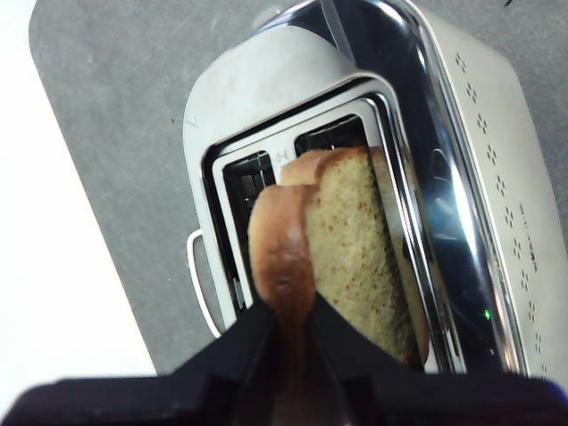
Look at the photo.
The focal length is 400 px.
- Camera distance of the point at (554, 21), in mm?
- Approx. 261 mm
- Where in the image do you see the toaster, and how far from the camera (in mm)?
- (480, 133), 162 mm
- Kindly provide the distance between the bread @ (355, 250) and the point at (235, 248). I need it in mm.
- Approx. 96 mm
